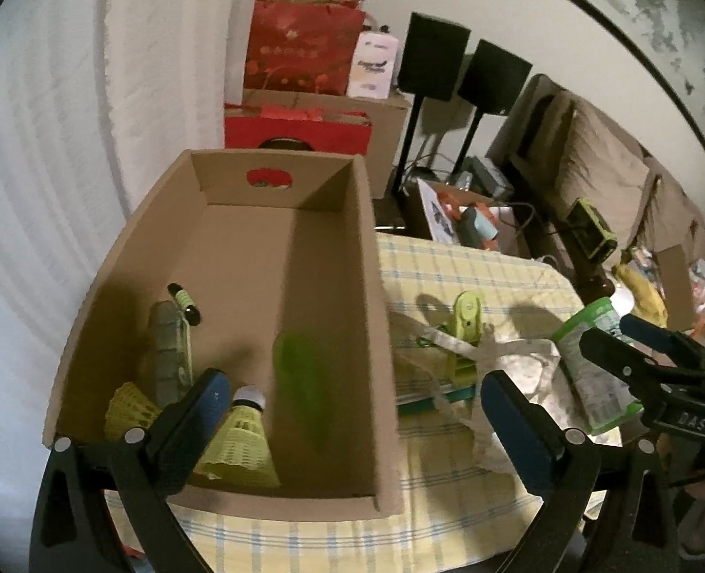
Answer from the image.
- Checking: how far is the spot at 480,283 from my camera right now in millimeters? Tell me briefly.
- Maybe 382 millimeters.
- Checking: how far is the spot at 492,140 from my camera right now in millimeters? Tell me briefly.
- Maybe 997 millimeters.
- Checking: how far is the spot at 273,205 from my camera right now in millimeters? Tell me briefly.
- Maybe 393 millimeters.
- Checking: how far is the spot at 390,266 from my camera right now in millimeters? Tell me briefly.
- Maybe 369 millimeters.
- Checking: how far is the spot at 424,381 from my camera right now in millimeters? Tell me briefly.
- Maybe 278 millimeters.
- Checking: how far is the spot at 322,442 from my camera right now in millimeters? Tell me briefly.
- Maybe 224 millimeters.
